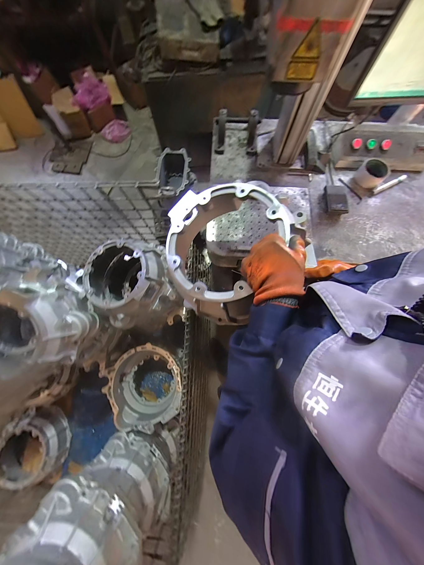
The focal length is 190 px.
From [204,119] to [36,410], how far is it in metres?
2.050

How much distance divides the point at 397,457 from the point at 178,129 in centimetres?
185.9

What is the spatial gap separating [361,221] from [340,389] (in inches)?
28.28

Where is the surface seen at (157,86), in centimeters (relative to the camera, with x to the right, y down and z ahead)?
(-32.7, -117.0, 113.6)

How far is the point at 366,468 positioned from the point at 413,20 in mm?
729

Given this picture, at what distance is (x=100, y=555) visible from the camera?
1.443 feet

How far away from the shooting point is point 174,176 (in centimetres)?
107.4

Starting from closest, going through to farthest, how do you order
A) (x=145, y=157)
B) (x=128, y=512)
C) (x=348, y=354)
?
(x=348, y=354) → (x=128, y=512) → (x=145, y=157)

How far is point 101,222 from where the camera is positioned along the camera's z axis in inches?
27.28

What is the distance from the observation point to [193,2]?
102.1 centimetres

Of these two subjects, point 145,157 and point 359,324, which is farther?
point 145,157

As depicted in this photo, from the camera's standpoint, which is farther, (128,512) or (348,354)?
(128,512)

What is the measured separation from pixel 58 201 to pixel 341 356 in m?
0.758

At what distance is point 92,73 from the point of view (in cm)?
182.3

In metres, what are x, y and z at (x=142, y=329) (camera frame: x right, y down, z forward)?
(-0.406, 0.279, 1.115)

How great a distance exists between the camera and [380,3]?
401 mm

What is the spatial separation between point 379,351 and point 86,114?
2590mm

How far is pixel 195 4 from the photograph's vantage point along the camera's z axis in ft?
3.328

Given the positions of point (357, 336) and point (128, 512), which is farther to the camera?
point (128, 512)

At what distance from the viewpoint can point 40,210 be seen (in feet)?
2.012

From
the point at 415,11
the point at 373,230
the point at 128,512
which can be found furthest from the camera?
the point at 373,230

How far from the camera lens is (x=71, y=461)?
98.6 cm

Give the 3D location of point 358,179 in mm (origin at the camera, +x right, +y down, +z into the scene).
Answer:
(531, -376, 690)
